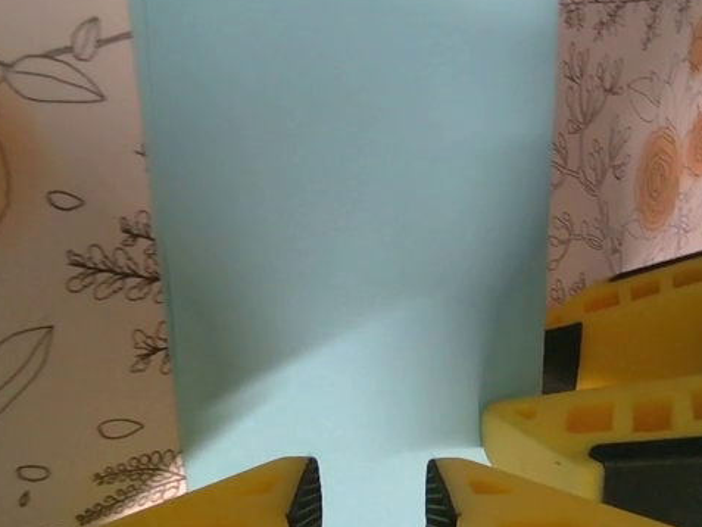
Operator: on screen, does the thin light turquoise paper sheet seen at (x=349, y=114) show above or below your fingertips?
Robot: Above
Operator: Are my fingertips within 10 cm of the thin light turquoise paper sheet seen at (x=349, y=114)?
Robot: Yes
